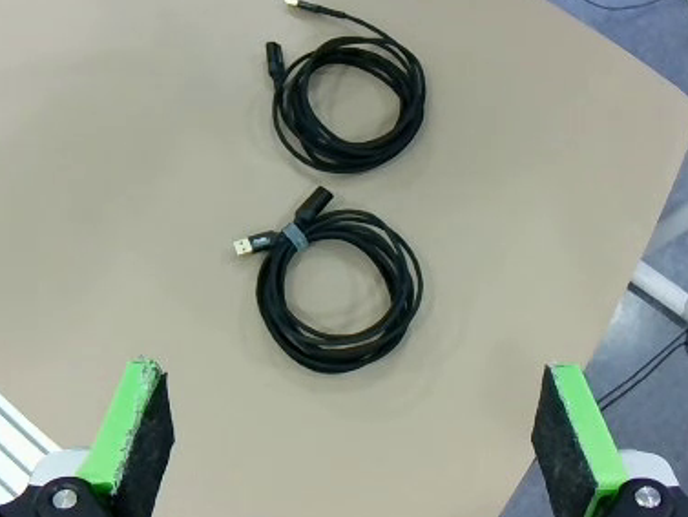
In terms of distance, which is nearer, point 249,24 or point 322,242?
point 322,242

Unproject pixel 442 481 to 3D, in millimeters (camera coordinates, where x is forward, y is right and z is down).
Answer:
(492, 77, 174)

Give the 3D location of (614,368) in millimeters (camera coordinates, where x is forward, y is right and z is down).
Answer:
(1451, 633, 264)

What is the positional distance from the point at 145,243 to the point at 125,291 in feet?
0.14

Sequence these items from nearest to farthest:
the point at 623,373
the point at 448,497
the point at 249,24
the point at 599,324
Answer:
the point at 448,497 → the point at 599,324 → the point at 249,24 → the point at 623,373

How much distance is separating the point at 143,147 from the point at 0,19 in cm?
22.3

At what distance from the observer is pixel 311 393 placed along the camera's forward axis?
503 mm

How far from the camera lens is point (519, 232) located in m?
0.55

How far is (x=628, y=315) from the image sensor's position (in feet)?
4.88

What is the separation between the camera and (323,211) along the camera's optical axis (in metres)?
0.54

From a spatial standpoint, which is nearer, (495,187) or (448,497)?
(448,497)

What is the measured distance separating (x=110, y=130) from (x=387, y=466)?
0.36 meters

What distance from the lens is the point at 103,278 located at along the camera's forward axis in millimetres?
512

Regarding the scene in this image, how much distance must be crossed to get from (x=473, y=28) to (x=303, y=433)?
40.1 cm

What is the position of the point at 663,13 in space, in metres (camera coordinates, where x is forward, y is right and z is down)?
(1.736, 0.972, -0.722)

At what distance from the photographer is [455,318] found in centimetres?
52.6

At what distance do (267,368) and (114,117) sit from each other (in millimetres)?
256

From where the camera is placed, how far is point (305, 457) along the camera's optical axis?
19.26 inches

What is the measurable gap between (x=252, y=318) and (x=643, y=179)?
376 mm

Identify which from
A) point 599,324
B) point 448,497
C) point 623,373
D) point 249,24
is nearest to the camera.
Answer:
point 448,497

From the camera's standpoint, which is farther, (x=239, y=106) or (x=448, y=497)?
(x=239, y=106)

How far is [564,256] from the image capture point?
0.55m

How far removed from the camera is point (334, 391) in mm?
504
